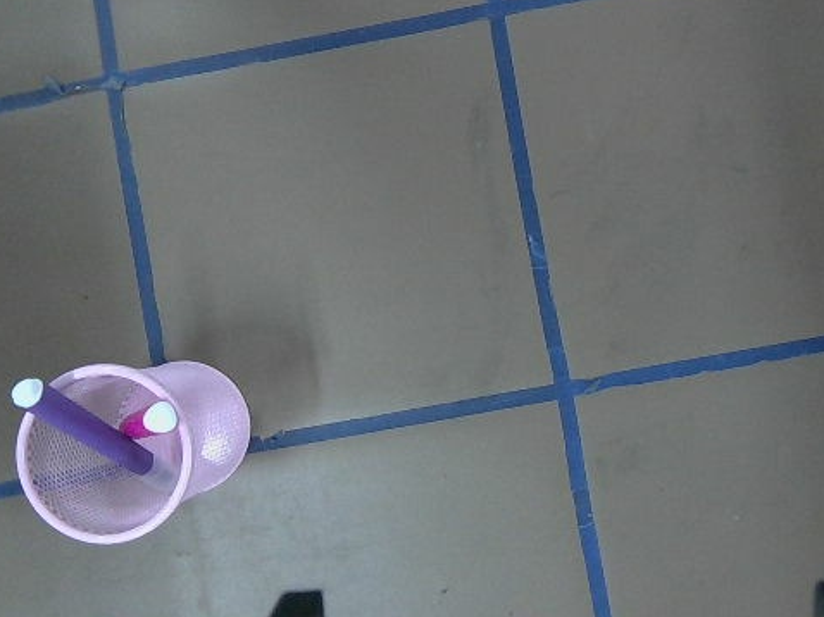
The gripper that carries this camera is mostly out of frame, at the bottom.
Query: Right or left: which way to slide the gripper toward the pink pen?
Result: left
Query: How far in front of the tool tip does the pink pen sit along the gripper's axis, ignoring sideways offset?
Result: approximately 227 mm
